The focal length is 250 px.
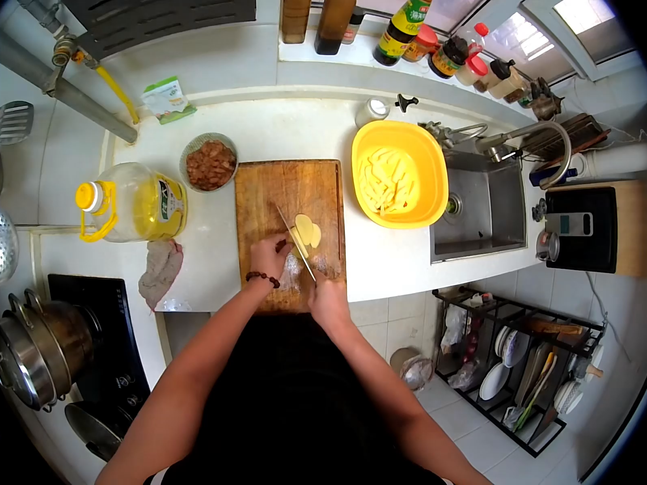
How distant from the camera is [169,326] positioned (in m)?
0.757

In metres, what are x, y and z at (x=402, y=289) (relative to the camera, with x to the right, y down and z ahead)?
(0.236, 0.138, 0.704)

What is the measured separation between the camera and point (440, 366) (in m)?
1.490

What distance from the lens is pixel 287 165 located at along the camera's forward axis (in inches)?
23.81

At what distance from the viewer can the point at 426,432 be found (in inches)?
10.49

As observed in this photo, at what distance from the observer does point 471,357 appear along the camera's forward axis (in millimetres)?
1236

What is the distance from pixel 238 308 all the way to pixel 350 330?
21.0 cm

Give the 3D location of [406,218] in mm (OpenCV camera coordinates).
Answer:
(236, -67, 673)

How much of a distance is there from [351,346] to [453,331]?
124.3 cm

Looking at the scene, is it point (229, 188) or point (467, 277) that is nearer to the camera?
point (229, 188)

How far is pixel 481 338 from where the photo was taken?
4.177ft

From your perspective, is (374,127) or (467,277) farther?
(467,277)

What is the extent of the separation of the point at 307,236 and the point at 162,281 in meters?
0.415

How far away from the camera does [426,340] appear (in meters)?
1.571

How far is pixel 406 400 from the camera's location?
0.341 meters

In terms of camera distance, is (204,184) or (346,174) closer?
(204,184)

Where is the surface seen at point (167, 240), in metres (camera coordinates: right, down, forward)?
(-0.394, -0.003, 0.541)

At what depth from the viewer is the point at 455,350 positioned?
5.312 feet

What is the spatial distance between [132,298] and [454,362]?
2.088 meters

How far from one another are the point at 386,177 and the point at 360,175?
7.7cm

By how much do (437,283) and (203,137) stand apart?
78.6 centimetres

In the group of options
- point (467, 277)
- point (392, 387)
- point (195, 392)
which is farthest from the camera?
point (467, 277)

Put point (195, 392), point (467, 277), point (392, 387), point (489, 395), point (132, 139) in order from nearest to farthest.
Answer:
point (195, 392) < point (392, 387) < point (132, 139) < point (467, 277) < point (489, 395)
